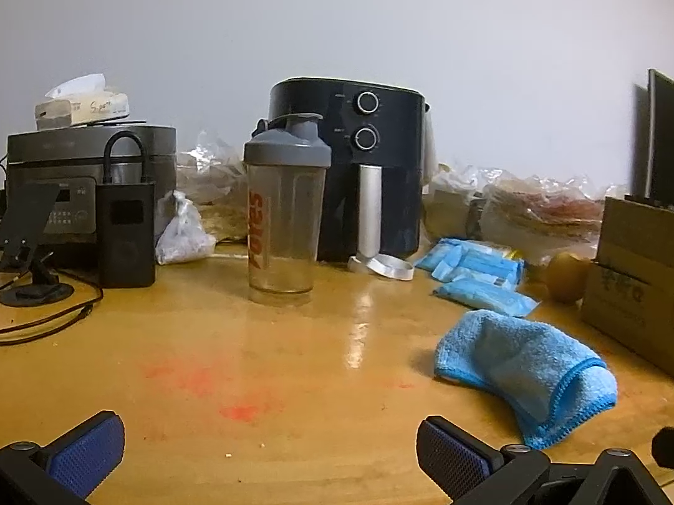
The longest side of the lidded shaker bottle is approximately 19.8 centimeters.
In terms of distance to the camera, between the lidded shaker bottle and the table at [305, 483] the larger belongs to the lidded shaker bottle.
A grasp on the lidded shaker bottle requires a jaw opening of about 7.9 centimeters.
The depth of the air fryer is 66.6 centimeters.
